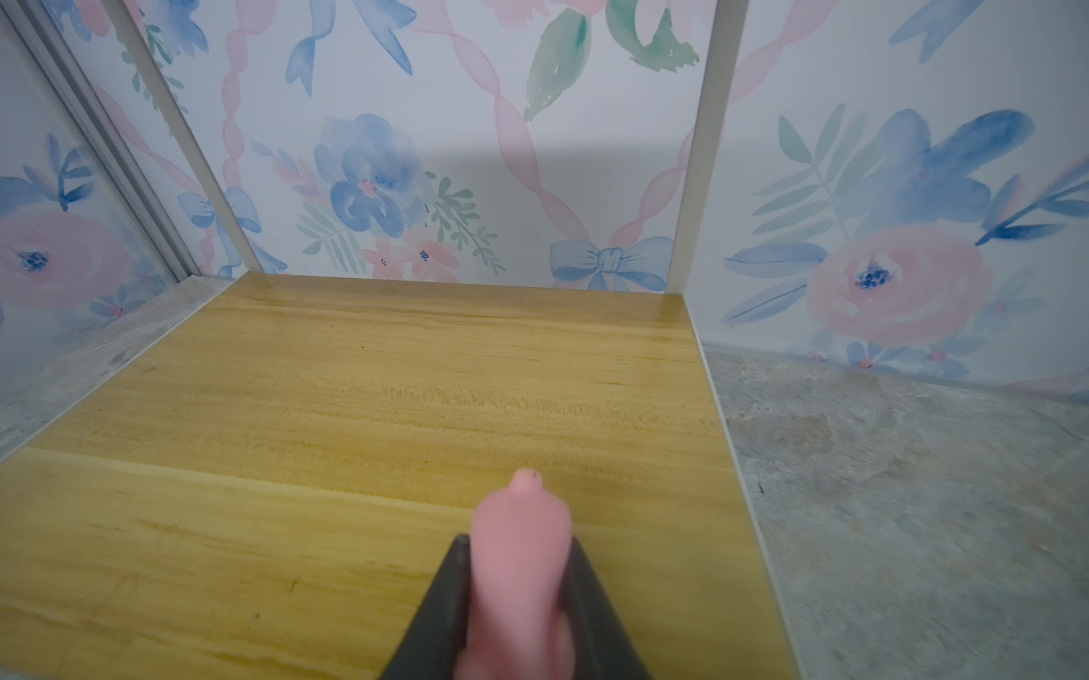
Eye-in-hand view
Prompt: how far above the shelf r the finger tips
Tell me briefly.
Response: The drop is 1.1 inches.

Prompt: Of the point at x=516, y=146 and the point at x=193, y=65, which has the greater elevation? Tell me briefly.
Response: It's the point at x=193, y=65.

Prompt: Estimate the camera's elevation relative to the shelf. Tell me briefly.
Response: The camera is at 4.9 inches.

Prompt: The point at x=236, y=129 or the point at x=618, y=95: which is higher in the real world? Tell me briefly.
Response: The point at x=618, y=95 is higher.

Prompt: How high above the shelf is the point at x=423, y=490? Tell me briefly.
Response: Its height is 0.0 inches.

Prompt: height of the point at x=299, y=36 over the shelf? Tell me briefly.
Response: Its height is 4.6 inches.

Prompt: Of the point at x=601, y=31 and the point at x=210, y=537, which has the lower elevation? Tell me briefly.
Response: The point at x=210, y=537 is lower.

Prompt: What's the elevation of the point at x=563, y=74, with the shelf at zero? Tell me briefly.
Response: It's 3.2 inches up.

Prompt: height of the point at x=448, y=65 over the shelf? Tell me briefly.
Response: Its height is 3.5 inches.

